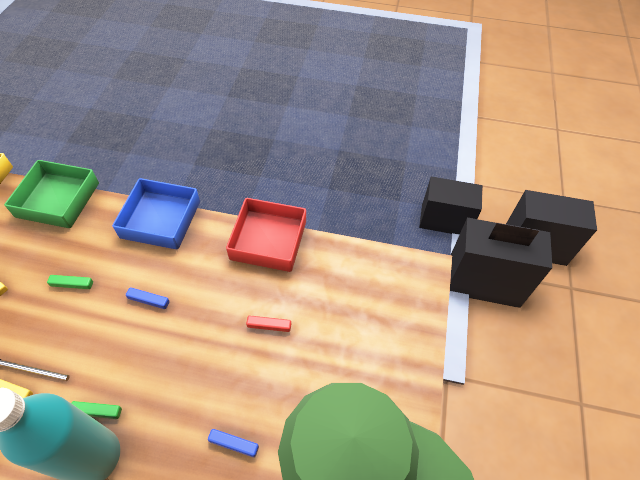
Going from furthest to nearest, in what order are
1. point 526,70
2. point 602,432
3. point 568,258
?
point 526,70 > point 568,258 > point 602,432

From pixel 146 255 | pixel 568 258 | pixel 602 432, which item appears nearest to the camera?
pixel 146 255

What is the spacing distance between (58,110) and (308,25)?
126.1 cm

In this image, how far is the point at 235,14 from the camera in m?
2.518

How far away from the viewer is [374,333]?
2.212 feet

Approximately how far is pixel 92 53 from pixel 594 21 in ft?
8.467

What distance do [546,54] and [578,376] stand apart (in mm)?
1659

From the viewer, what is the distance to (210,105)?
2.120m

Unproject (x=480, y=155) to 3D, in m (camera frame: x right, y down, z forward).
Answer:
(0.666, -0.351, 2.003)

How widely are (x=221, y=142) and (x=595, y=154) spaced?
1.561m

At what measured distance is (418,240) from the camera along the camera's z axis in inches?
68.36

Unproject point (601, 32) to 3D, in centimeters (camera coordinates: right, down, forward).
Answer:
(146.8, -108.2, 251.5)

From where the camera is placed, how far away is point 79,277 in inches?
27.62

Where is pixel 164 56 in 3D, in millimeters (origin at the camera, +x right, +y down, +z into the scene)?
(-744, -878, 2309)

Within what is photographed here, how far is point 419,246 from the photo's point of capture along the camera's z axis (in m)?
1.722

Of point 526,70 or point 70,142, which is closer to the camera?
point 70,142

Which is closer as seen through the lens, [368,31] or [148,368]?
[148,368]

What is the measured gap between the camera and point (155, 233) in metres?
0.759

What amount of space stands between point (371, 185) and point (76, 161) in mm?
1175

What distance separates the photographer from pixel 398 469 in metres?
0.305

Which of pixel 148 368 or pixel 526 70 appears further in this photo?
pixel 526 70

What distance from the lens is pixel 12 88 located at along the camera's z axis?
2.161 metres

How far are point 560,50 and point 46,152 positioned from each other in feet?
7.983
